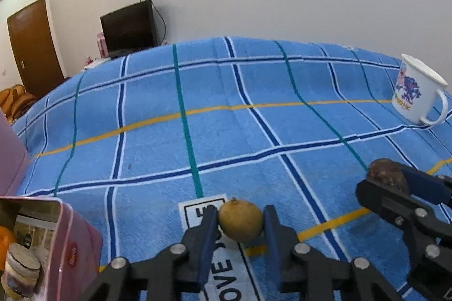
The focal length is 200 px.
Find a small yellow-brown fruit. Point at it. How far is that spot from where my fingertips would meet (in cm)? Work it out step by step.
Where the fingertips would meet: at (240, 213), depth ≈ 13.1 cm
Small yellow-brown fruit: at (240, 221), depth ≈ 11.0 cm
Forward = object depth - fingertip depth = 11.0 - 13.1 = -2.1 cm
Right of the fingertips ≈ 0.0 cm
Down from the fingertips ≈ -0.1 cm
Straight-line distance = √(forward² + right² + down²) = √((-2.1)² + 0.0² + (-0.1)²) = 2.1 cm
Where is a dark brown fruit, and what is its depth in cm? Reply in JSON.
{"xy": [387, 174], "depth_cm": 10.0}
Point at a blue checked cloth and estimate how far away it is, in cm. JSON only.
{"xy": [246, 121], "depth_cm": 21.0}
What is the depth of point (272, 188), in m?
0.154
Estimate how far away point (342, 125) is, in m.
0.215
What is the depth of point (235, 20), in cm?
110.3
